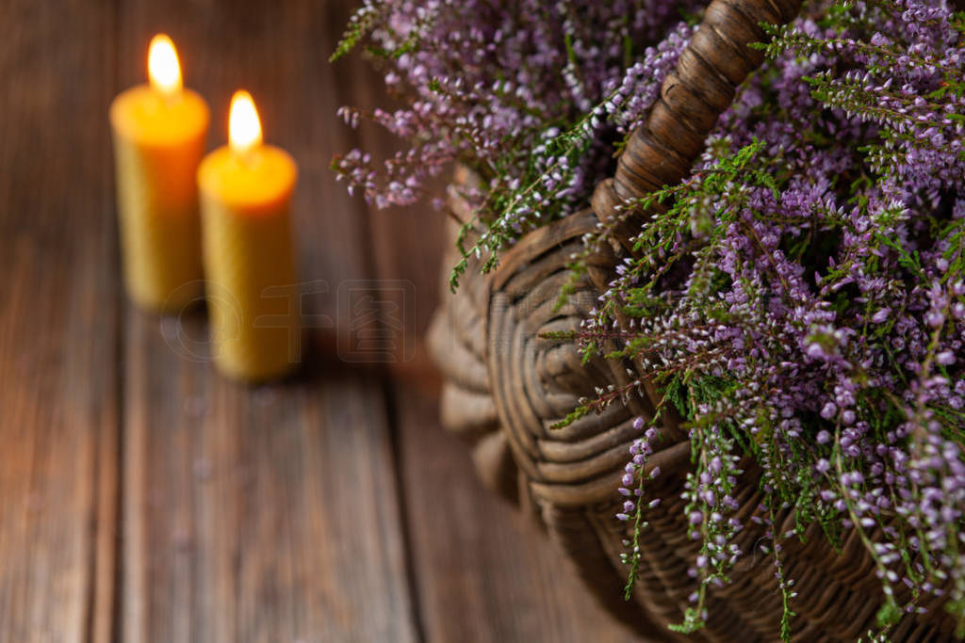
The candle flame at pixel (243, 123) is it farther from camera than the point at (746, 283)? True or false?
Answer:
true
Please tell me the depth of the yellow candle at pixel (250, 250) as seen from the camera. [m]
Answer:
roughly 0.586 m
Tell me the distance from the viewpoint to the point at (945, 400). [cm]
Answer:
roughly 41.8 cm
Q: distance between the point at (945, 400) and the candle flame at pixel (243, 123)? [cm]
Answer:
roughly 28.9 cm
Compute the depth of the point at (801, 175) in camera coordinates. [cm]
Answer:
roughly 45.4 cm
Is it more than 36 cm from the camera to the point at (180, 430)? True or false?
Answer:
true
